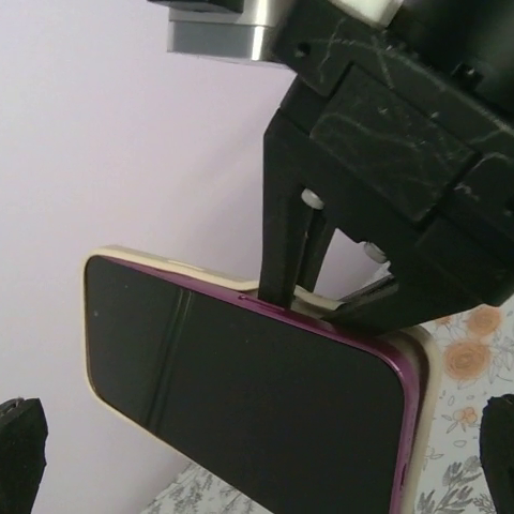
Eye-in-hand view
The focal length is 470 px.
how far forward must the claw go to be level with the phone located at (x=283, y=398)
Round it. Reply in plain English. The approach-axis offset between the TCP and the phone located at (x=283, y=398) is 4 centimetres.
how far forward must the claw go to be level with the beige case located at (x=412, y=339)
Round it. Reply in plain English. The approach-axis offset between the TCP and the beige case located at (x=412, y=339) is 3 centimetres.
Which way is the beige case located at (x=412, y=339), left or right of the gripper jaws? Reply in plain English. Aligning the TCP with the beige case located at (x=412, y=339) requires a shift to the right.
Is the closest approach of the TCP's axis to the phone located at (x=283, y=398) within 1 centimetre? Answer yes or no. No.
